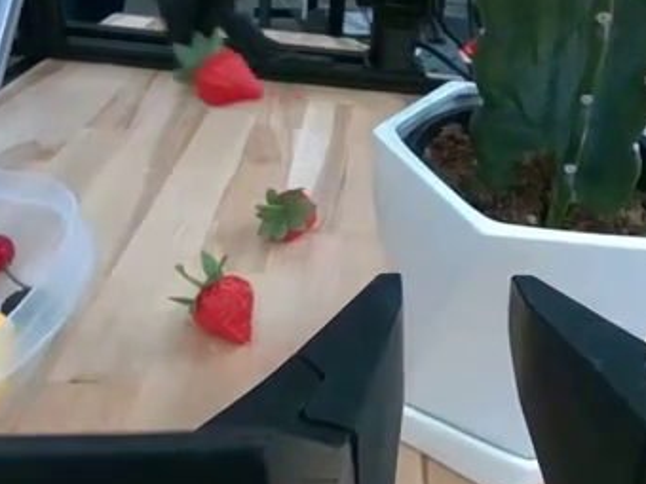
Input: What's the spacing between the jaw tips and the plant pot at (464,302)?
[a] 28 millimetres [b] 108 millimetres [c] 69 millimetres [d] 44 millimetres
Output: b
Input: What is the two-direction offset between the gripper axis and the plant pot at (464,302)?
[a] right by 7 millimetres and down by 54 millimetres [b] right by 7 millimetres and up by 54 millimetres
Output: a
